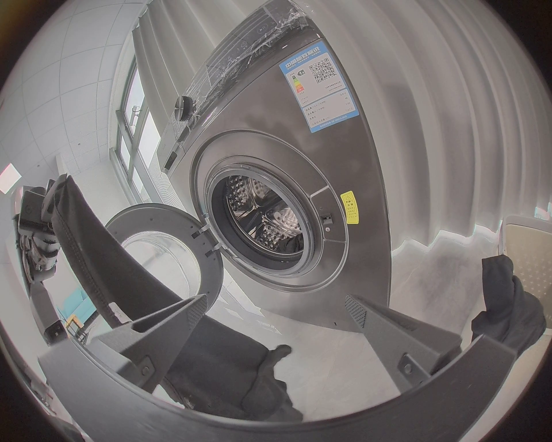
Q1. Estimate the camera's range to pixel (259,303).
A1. It's about 644 mm away.

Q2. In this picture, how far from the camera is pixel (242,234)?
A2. The depth is 517 mm.

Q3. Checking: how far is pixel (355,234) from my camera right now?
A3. The camera is 228 mm from pixel (355,234).

